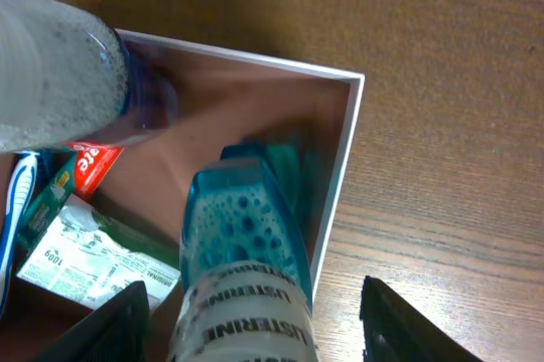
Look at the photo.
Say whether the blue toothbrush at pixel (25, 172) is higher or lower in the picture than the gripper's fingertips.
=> higher
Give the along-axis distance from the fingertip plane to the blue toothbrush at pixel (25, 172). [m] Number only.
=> 0.114
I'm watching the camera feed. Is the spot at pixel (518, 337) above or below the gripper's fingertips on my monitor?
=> below
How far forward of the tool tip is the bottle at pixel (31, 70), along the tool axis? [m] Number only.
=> 0.019
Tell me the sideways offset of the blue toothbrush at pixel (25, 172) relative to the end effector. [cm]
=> 13.7 left
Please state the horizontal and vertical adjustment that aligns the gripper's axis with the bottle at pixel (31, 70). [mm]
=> 56 left / 62 up
